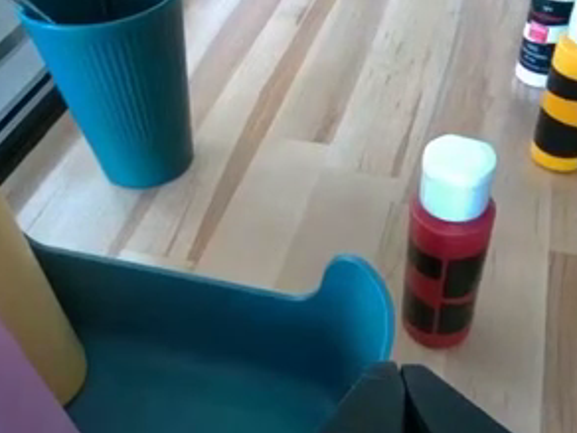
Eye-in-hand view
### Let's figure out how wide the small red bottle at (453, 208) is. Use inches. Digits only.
1.2

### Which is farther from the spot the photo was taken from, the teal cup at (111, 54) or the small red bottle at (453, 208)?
teal cup

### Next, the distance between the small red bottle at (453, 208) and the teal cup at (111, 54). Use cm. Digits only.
18.3

